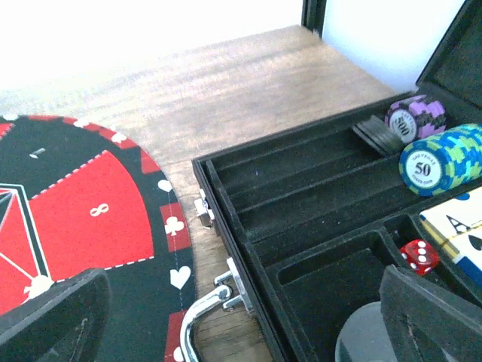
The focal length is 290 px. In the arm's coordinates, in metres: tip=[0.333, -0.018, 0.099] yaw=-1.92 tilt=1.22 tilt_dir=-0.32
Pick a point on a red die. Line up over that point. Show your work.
Red die: pixel (419, 253)
Going straight down, the gripper lands at: (255, 358)
Gap right in the image: about 0.100 m
Gap up in the image: about 0.050 m
Image right, in the arm's axes = (cos(yaw), sin(yaw)) = (cos(-1.92), sin(-1.92)) = (-0.342, -0.940)
Image up, in the arm's axes = (-sin(yaw), cos(yaw)) = (0.940, -0.342)
Move = gap right * image right + gap up * image up = 0.100 * (-0.342, -0.940) + 0.050 * (0.940, -0.342) = (0.013, -0.111) m
Goal = tip + move = (0.333, -0.018) + (0.013, -0.111) = (0.346, -0.129) m
Distance to move = sqrt(0.013^2 + (-0.111)^2) = 0.112 m
Lined up to begin with (within 0.02 m)? 0.112 >= 0.02, so no
